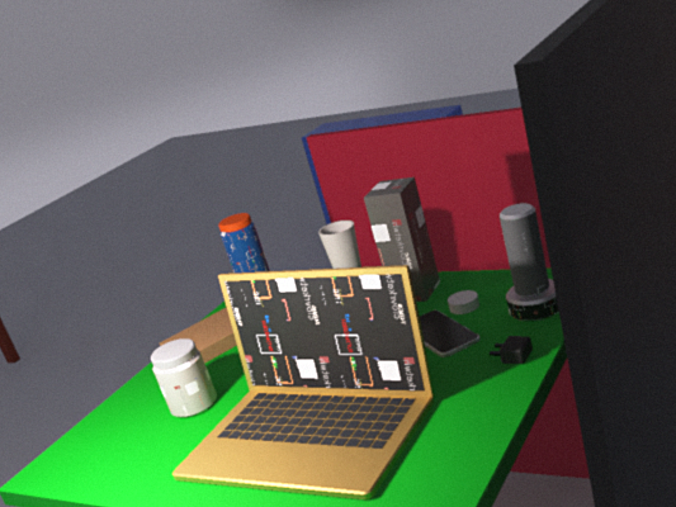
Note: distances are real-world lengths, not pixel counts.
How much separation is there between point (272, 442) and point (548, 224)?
2.058ft

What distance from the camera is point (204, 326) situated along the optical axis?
155.5cm

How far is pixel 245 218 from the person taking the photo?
1651mm

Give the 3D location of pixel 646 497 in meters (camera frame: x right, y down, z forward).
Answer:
(0.304, 0.240, 0.830)

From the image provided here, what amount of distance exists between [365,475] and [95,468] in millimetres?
441

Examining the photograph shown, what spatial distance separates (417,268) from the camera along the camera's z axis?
1440mm

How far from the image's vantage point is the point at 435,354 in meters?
1.285

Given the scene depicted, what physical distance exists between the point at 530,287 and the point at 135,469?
2.066 ft

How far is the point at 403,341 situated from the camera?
114.6 centimetres

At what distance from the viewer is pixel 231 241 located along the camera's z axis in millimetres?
1650

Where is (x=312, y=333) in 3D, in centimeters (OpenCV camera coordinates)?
(-3.6, 11.3, 121.7)

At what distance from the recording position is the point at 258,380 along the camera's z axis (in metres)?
1.298

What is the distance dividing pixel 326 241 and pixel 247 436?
49.1cm

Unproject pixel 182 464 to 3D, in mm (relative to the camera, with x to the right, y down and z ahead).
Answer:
(-211, 286, 1170)

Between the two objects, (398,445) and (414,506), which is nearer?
(414,506)

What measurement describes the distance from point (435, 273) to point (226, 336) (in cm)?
37.7

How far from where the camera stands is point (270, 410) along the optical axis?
123.9 cm

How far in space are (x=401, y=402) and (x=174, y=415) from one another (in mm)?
371

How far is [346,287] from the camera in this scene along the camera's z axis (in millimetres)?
1162
